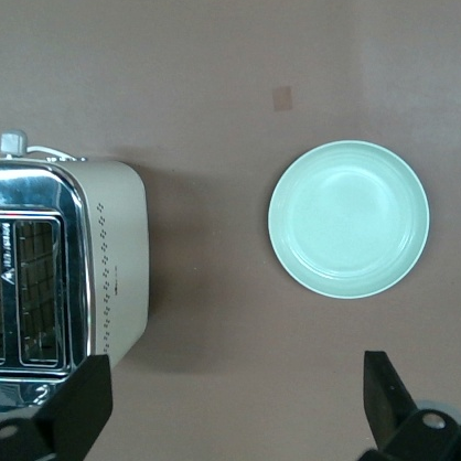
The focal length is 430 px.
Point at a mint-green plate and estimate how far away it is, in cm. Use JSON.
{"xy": [347, 221], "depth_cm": 54.8}
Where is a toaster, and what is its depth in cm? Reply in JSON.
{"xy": [38, 279], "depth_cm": 41.0}
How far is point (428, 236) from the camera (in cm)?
55.1
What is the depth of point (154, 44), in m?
0.547
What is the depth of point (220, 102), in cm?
54.9
